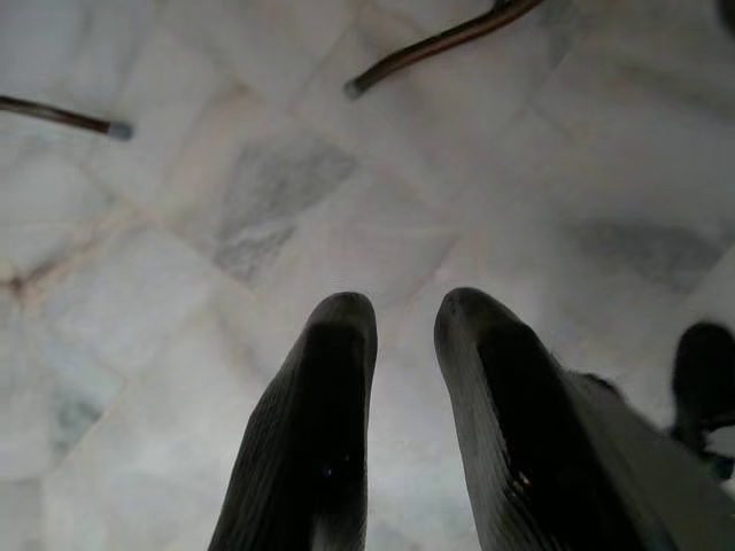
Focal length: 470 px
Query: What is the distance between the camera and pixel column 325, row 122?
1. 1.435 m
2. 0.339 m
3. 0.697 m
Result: 3. 0.697 m
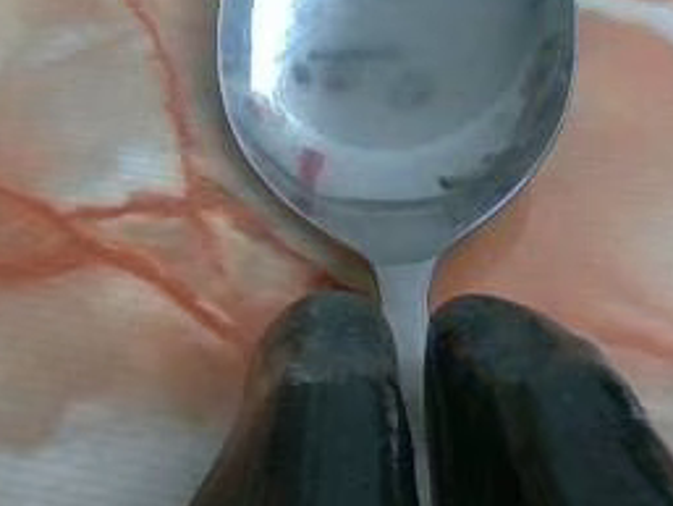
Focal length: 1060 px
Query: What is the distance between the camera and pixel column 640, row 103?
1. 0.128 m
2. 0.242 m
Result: 1. 0.128 m
